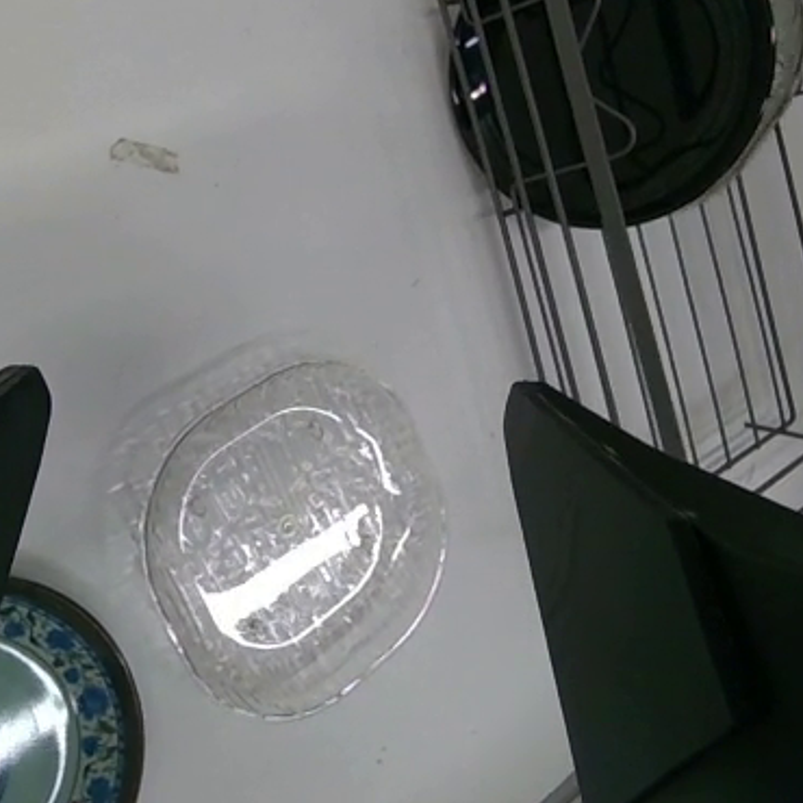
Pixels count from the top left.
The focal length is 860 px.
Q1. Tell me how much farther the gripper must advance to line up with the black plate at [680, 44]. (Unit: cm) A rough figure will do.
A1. Around 24 centimetres to go.

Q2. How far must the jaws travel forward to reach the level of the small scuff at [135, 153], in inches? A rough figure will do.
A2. Something like 7 inches.

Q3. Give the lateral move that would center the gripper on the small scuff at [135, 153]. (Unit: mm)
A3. It comes to 67 millimetres to the left.

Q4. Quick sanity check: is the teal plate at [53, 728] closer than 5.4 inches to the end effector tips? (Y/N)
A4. N.

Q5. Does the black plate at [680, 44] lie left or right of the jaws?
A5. Going by the photo, right.

